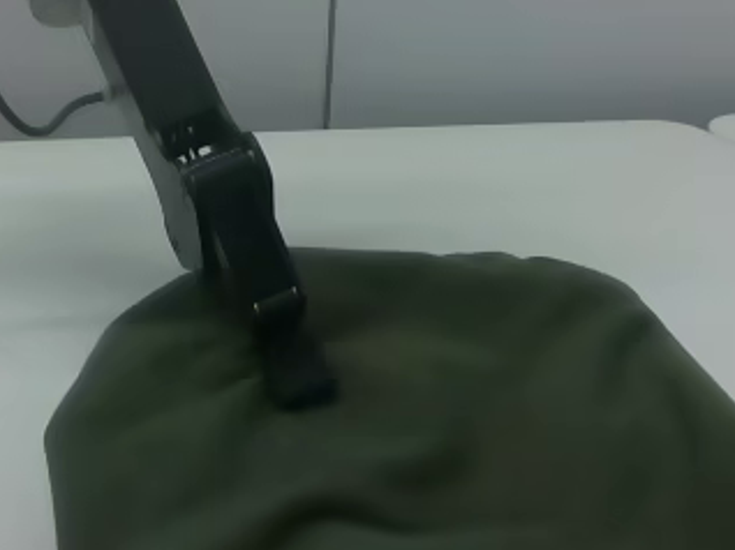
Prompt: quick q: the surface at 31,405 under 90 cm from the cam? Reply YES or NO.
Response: YES

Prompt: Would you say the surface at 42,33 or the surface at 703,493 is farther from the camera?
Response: The surface at 42,33 is more distant.

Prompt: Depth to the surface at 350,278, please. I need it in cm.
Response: 55.4 cm or so.

